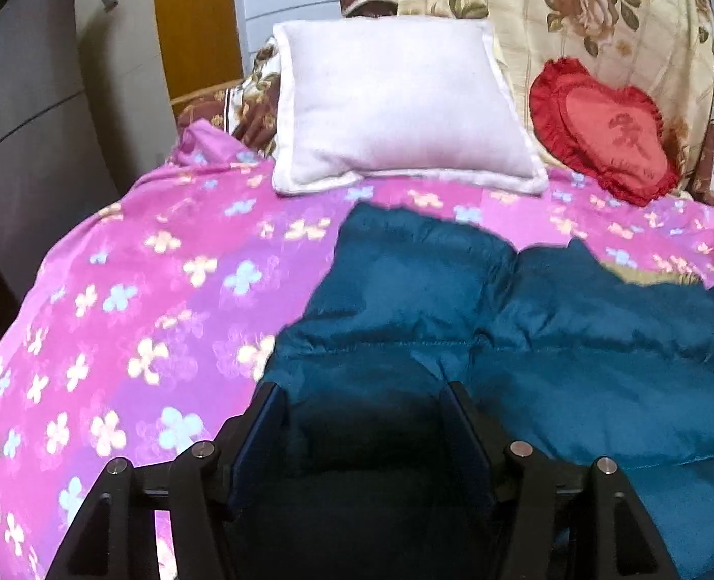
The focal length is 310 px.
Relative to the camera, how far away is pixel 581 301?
0.121 metres

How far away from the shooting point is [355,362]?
0.124 meters

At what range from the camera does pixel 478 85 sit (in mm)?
388

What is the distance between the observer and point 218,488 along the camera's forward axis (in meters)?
0.059

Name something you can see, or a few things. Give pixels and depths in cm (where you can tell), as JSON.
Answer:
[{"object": "white pillow", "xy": [393, 103], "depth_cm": 37.4}, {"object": "teal padded jacket", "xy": [540, 332], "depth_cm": 12.1}, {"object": "grey cabinet", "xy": [32, 119]}, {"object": "pink flowered bedspread", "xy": [134, 297], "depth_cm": 26.0}, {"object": "floral quilt", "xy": [591, 22]}, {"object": "red heart cushion", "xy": [606, 129]}]

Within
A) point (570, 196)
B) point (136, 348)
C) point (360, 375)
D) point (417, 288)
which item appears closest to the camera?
point (360, 375)

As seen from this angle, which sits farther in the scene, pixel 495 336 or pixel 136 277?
pixel 136 277

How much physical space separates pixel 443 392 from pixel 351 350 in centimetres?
4.3

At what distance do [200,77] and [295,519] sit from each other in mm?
1132

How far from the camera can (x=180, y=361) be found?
20.8 centimetres

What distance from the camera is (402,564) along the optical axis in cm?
7.0

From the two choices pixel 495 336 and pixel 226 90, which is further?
pixel 226 90

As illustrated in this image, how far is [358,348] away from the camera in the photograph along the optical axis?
131 millimetres

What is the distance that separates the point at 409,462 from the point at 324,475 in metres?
0.030

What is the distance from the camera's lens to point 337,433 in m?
0.103

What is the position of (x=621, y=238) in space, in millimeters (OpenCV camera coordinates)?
(349, -74, 301)

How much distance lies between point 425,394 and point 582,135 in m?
0.693

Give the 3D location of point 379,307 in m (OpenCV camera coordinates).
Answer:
(0.010, 0.008, 0.137)
